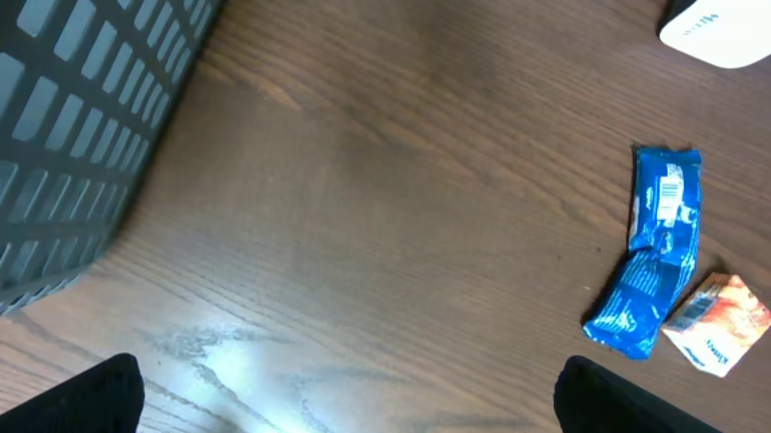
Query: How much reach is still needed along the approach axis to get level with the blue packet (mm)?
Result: Approx. 246 mm.
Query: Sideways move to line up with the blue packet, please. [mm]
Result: 268 mm right.
